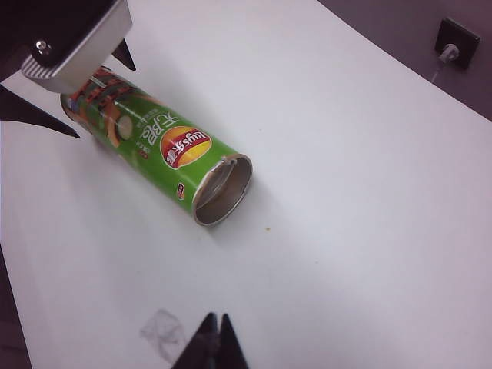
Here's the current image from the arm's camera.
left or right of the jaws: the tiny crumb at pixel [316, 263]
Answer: right
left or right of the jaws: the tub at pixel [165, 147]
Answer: left
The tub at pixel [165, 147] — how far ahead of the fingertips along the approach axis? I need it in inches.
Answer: 7.8 inches
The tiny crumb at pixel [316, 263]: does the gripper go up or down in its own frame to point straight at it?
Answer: down
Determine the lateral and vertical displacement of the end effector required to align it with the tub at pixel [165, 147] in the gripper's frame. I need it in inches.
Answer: 2.6 inches to the left, 1.7 inches down
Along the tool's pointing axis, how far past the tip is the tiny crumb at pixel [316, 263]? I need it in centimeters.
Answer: 15.6 centimeters
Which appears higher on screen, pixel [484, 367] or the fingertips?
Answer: the fingertips
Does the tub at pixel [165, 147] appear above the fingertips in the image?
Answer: yes
